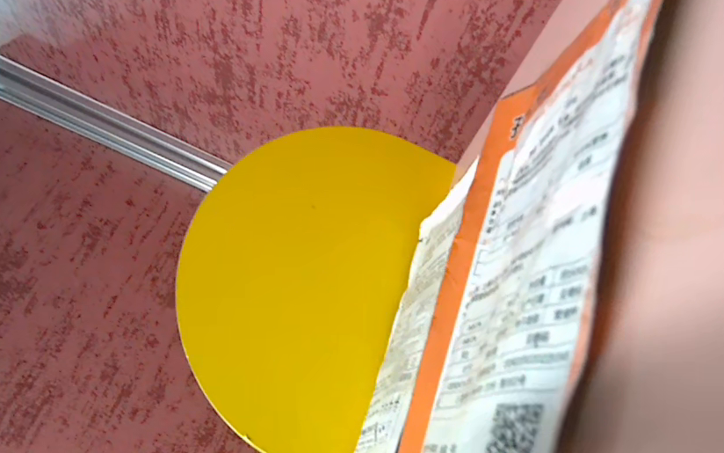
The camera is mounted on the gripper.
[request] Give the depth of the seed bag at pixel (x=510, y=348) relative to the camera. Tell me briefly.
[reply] Somewhere near 12.4 cm.
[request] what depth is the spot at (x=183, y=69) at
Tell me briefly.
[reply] The camera is 63.6 cm from the spot at (x=183, y=69).
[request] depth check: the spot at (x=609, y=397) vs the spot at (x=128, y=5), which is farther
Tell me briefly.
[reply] My answer is the spot at (x=128, y=5).
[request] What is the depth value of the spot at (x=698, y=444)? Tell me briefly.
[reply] It's 6.4 cm away.
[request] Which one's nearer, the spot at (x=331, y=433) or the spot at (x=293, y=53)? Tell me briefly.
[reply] The spot at (x=331, y=433) is nearer the lens.
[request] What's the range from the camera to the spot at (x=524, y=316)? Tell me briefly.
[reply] I'd estimate 12.4 cm.
